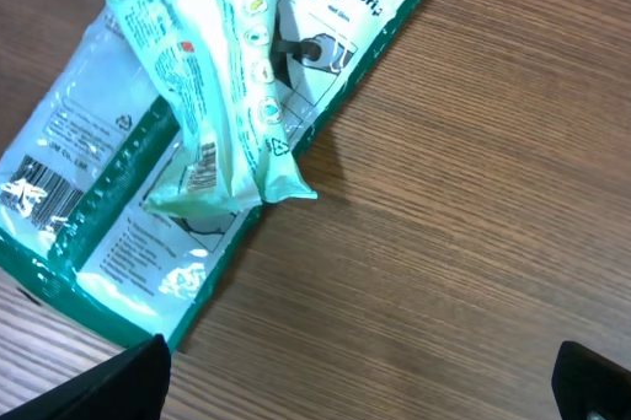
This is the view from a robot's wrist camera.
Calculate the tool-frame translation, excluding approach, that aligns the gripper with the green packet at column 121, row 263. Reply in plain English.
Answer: To center the green packet at column 121, row 263 on the tool axis, the gripper moves 0.131 m left and 0.042 m down.
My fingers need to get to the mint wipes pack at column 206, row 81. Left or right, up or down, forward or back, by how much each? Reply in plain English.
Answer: Head 0.074 m left, 0.050 m up and 0.124 m forward.
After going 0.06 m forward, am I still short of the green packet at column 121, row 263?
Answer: Yes
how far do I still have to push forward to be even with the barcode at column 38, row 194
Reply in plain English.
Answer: 0.124 m in the pointing direction.
